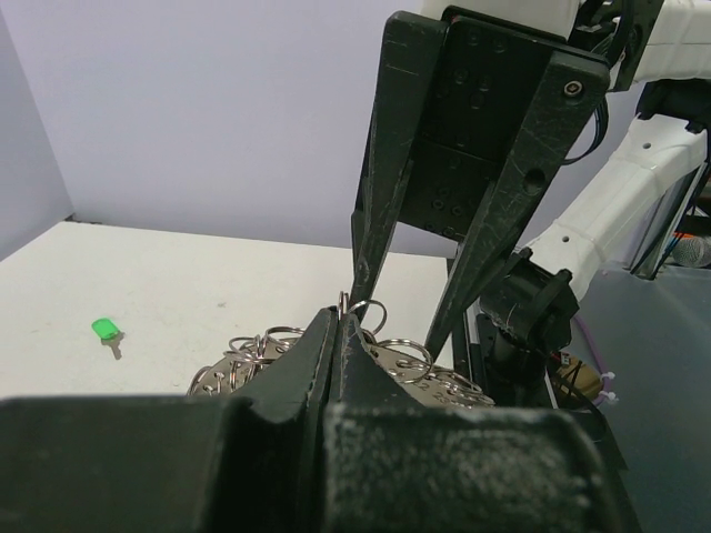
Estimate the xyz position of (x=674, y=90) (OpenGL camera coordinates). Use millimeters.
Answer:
(314, 177, -422)

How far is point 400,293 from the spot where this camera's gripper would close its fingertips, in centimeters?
50.3

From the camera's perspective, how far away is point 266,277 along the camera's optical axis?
669 millimetres

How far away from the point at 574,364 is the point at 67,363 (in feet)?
2.014

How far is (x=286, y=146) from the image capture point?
718 millimetres

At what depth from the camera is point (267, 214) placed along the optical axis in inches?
31.27

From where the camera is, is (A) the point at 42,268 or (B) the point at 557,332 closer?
(B) the point at 557,332

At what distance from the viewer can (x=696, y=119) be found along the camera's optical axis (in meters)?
0.407

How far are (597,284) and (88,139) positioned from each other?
0.889 m

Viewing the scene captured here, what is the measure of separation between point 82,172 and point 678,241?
1026 mm

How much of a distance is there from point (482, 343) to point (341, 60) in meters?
0.446

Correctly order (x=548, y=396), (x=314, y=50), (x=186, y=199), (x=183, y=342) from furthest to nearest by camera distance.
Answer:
(x=186, y=199) → (x=314, y=50) → (x=183, y=342) → (x=548, y=396)

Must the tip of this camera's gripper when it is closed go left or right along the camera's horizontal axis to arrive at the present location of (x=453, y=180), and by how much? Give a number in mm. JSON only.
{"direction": "right", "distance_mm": 47}

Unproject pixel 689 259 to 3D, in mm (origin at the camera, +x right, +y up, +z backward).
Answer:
(559, 20, -718)

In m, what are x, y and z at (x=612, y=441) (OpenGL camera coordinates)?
(0.269, -0.176, -0.447)

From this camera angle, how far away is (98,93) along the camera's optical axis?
2.331 ft

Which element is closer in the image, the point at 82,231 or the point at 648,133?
the point at 648,133

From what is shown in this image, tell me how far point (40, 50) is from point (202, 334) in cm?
54.1

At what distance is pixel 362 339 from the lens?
0.122 metres

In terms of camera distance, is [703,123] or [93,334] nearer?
[703,123]

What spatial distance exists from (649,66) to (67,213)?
0.920 meters

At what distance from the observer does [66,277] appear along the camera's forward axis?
65.0 centimetres

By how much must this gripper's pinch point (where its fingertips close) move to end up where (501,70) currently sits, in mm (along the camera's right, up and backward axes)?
(59, 91, -9)

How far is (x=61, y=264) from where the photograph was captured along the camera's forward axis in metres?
0.677

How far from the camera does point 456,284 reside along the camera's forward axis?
174mm

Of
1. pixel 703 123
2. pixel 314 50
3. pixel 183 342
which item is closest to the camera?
pixel 703 123

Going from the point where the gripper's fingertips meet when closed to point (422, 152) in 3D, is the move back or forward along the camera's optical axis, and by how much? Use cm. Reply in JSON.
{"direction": "forward", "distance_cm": 2.9}
